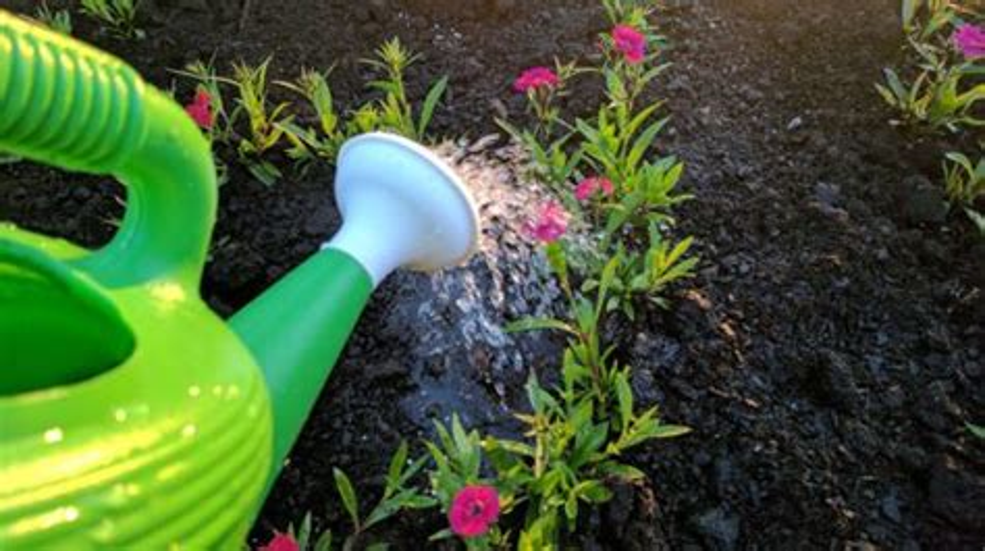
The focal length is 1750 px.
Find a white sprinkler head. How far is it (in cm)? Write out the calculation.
Position in the image: (402, 206)
Edge pixels: (339, 154), (464, 260)
Span in the image = sqrt((464 - 339)**2 + (260 - 154)**2) = 164 px
Physical span ~ 8.9 cm
Distance = focal length * physical span / span in the image = 1750 * 8.9 / 164 = 95.0 cm
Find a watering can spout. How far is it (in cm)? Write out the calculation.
Position in the image: (352, 267)
Edge pixels: (273, 479), (431, 154)
Span in the image = sqrt((431 - 273)**2 + (479 - 154)**2) = 361 px
Physical span ~ 19.4 cm
Distance = focal length * physical span / span in the image = 1750 * 19.4 / 361 = 94.0 cm
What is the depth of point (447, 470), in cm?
95.1
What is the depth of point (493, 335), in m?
1.08
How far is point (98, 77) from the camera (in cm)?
75.9
